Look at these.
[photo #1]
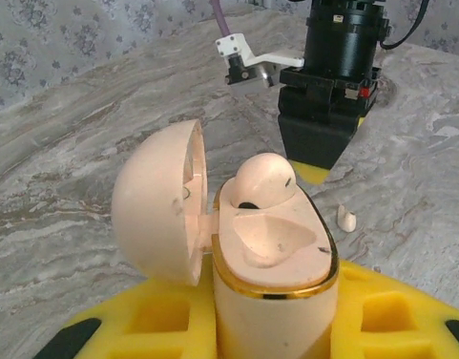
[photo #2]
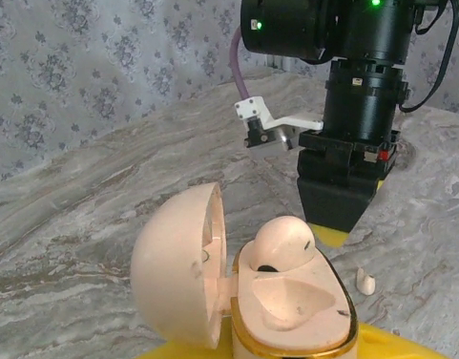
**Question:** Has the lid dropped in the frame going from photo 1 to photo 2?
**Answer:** Yes.

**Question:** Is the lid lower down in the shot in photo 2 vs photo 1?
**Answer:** Yes.

